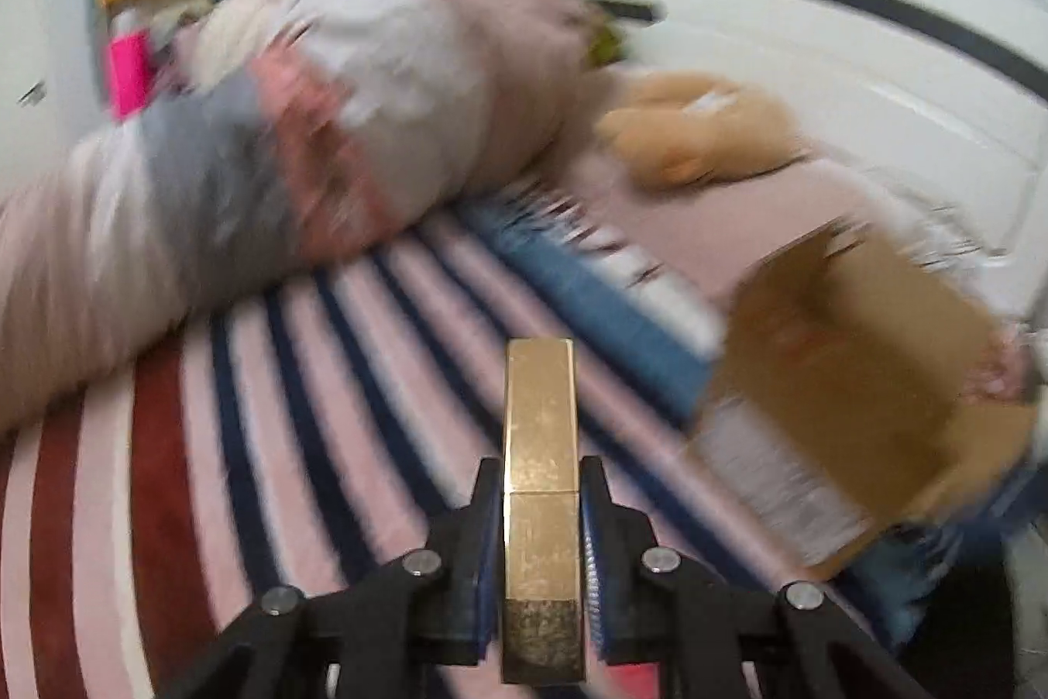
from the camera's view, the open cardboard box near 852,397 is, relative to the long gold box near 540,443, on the right.
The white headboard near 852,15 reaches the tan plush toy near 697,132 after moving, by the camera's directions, 32.5cm left, 28.6cm down and 0.2cm forward.
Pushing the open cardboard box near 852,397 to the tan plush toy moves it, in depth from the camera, farther
